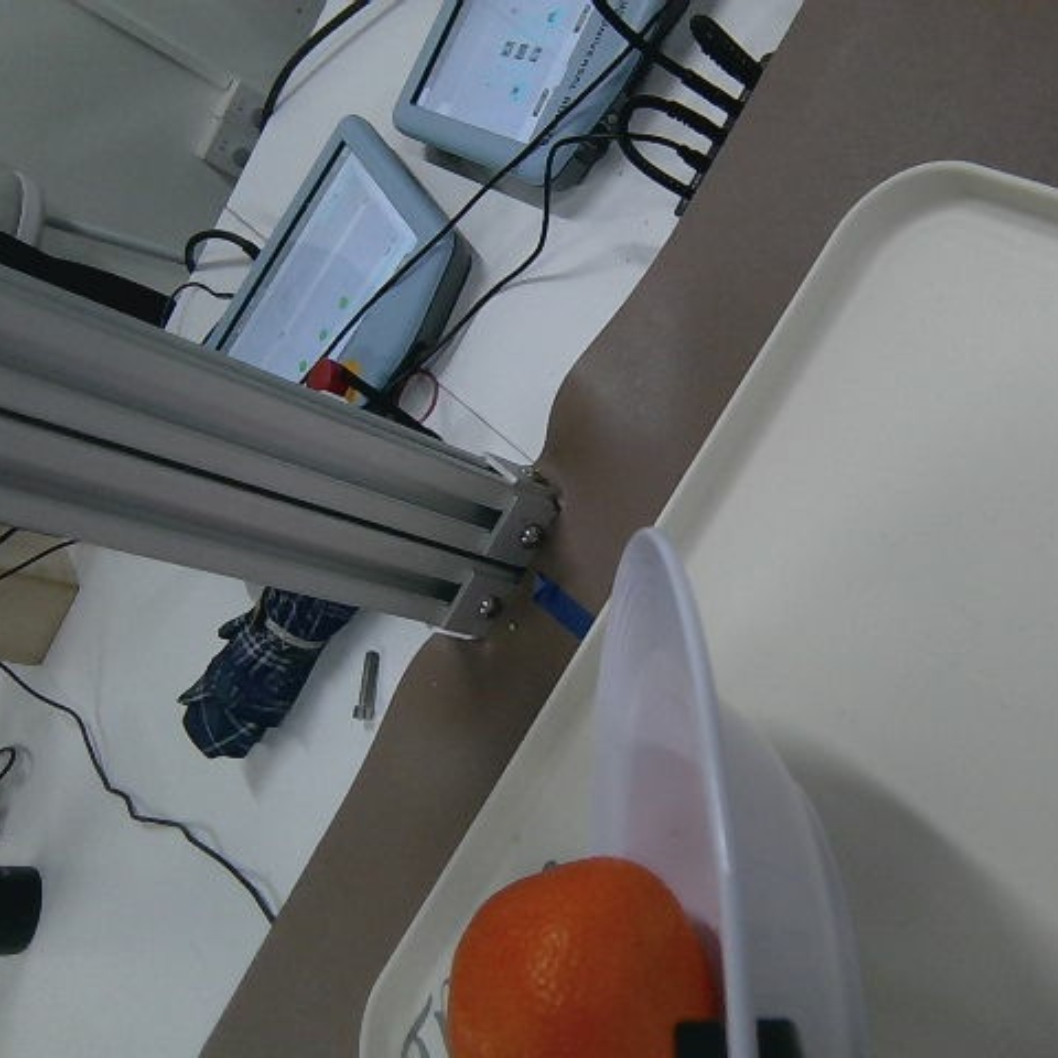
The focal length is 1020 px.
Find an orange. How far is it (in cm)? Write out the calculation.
Location: (583, 964)
Endpoints: (455, 957), (706, 957)
Apparent span = 706 - 455 = 251 px
True span: about 4.7 cm
Depth = focal length * true span / apparent span = 1020 * 4.7 / 251 = 19.1 cm
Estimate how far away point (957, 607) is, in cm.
28.2
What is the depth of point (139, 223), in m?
1.961
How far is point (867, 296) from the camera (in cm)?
32.8
